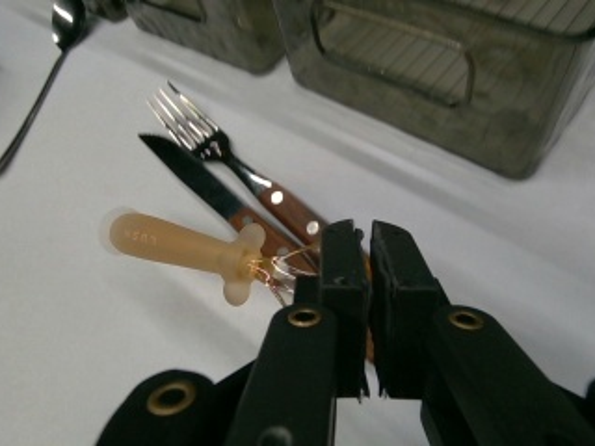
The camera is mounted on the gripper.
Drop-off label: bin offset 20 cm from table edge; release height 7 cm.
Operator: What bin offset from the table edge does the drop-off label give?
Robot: The label gives a bin offset of 20 cm from the table edge.
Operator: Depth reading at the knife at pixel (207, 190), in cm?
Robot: Its depth is about 22.2 cm.
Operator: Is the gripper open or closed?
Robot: The gripper is nearly closed, with only a narrow gap between its jaws.
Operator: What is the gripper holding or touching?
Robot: A wire utensil with a beige handle
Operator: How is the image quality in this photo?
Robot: The photo is rather dim and slightly soft, but the main objects are still easy to make out.
